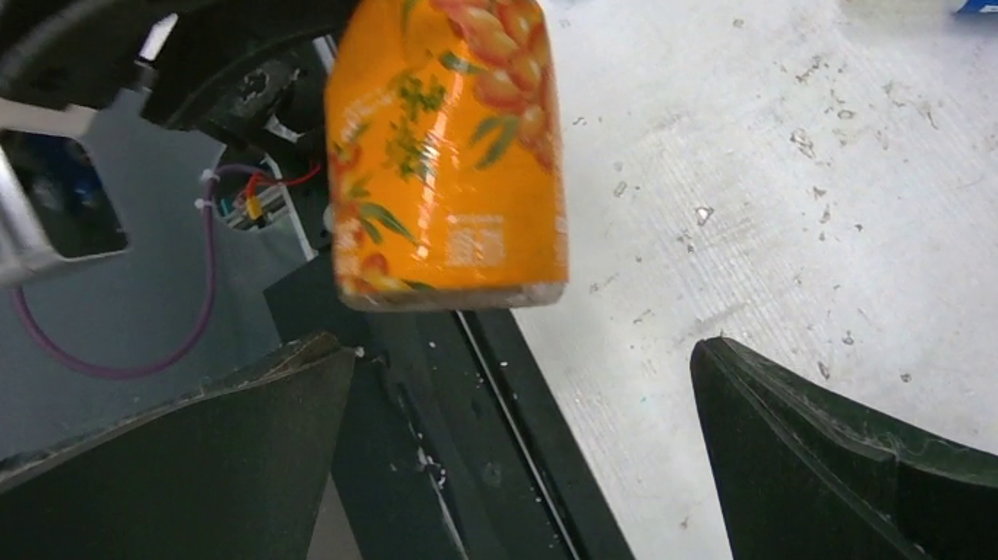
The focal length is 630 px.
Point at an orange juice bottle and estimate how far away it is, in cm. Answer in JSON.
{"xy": [442, 122], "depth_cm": 14.5}
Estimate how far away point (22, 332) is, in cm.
56.8
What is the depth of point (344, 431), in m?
0.455
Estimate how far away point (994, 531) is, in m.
0.055
